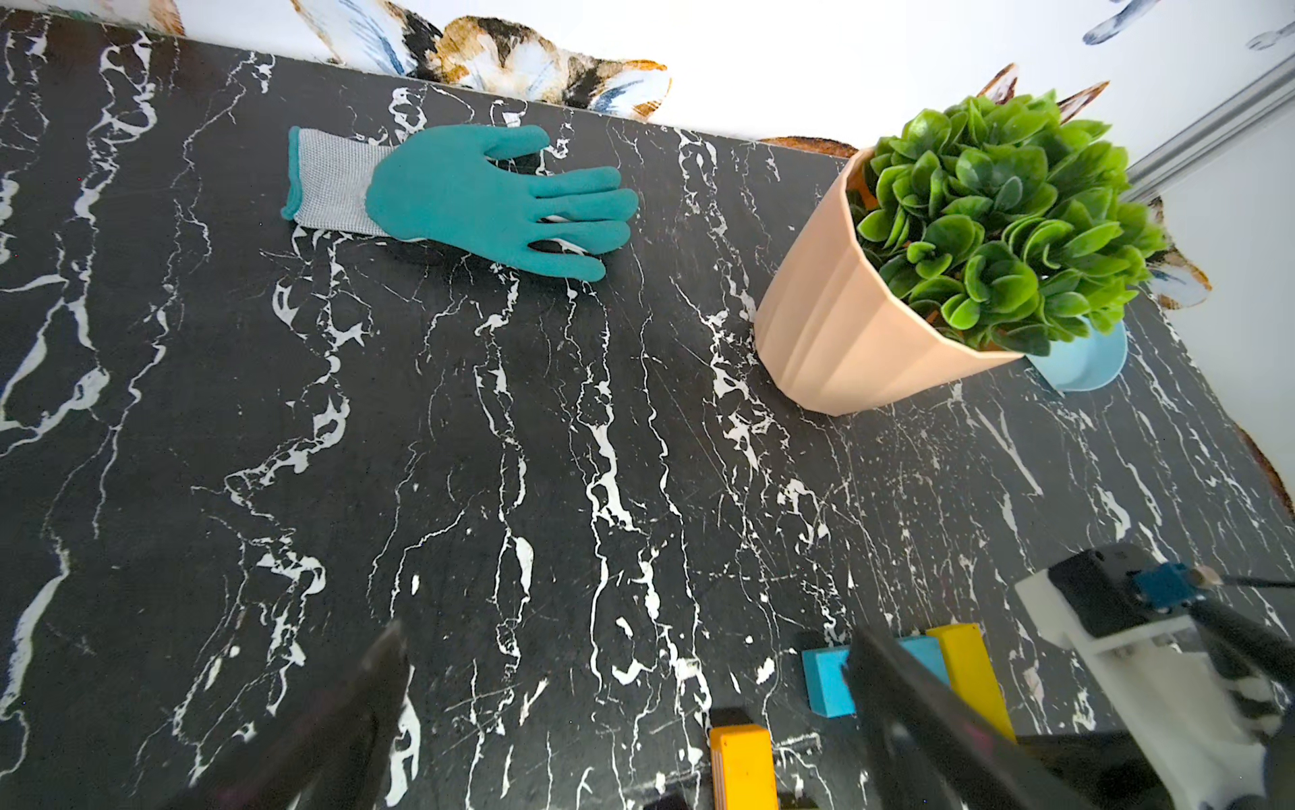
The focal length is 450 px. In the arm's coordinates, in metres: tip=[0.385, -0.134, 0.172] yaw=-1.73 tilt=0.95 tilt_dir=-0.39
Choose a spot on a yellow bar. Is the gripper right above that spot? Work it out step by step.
Yellow bar: pixel (739, 744)
Going straight down, the gripper lands at: (541, 639)
Error right in the image ≈ 0.101 m
Error up in the image ≈ -0.045 m
Image right, in the arm's axes = (cos(yaw), sin(yaw)) = (cos(-1.73), sin(-1.73)) = (-0.159, -0.987)
Image up, in the arm's axes = (-sin(yaw), cos(yaw)) = (0.987, -0.159)
Move = error right × image right + error up × image up = 0.101 × (-0.159, -0.987) + (-0.045) × (0.987, -0.159) = (-0.060, -0.093) m
Goal = tip + move = (0.385, -0.134) + (-0.060, -0.093) = (0.325, -0.227) m
Distance to move = √((-0.060)² + (-0.093)²) = 0.111 m
Lined up (within 0.02 m)? 0.111 ≥ 0.02, so no
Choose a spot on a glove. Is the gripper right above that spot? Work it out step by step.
Glove: pixel (420, 190)
Going straight down, the gripper lands at: (541, 639)
Error right in the image ≈ -0.098 m
Error up in the image ≈ 0.238 m
Image right, in the arm's axes = (cos(yaw), sin(yaw)) = (cos(-1.73), sin(-1.73)) = (-0.159, -0.987)
Image up, in the arm's axes = (-sin(yaw), cos(yaw)) = (0.987, -0.159)
Move = error right × image right + error up × image up = -0.098 × (-0.159, -0.987) + 0.238 × (0.987, -0.159) = (0.250, 0.059) m
Goal = tip + move = (0.385, -0.134) + (0.250, 0.059) = (0.635, -0.075) m
Distance to move = √(0.250² + 0.059²) = 0.257 m
Lined up (within 0.02 m)? 0.257 ≥ 0.02, so no
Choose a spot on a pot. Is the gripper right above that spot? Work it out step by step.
Pot: pixel (847, 349)
Going straight down, the gripper lands at: (541, 639)
Error right in the image ≈ 0.150 m
Error up in the image ≈ 0.138 m
Image right, in the arm's axes = (cos(yaw), sin(yaw)) = (cos(-1.73), sin(-1.73)) = (-0.159, -0.987)
Image up, in the arm's axes = (-sin(yaw), cos(yaw)) = (0.987, -0.159)
Move = error right × image right + error up × image up = 0.150 × (-0.159, -0.987) + 0.138 × (0.987, -0.159) = (0.112, -0.170) m
Goal = tip + move = (0.385, -0.134) + (0.112, -0.170) = (0.497, -0.304) m
Distance to move = √(0.112² + (-0.170)²) = 0.204 m
Lined up (within 0.02 m)? 0.204 ≥ 0.02, so no
